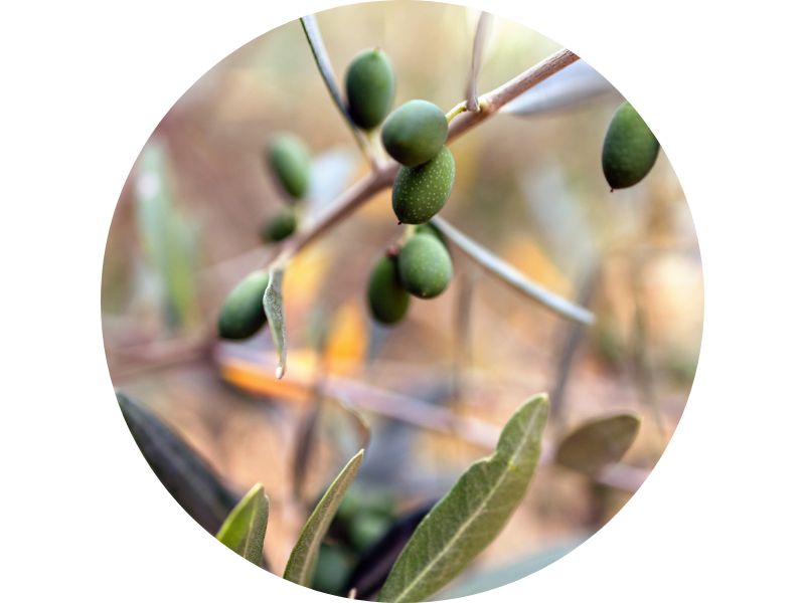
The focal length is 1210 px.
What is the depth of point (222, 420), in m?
0.399
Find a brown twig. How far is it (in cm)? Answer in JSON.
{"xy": [392, 167], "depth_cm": 28.0}
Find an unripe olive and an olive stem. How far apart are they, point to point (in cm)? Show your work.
Unripe olive: pixel (628, 149), depth: about 26.7 cm
Olive stem: pixel (390, 170), depth: about 28.1 cm
Gap in the image plane: about 5.2 cm
Depth gap = 28.1 - 26.7 = 1.4 cm
Distance = sqrt(gap in the image plane^2 + depth gap^2) = sqrt(5.2^2 + 1.4^2) = 5.4 cm
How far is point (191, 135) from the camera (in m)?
0.471
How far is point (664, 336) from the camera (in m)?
0.398
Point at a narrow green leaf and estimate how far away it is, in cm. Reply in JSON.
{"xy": [178, 466], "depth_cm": 28.6}
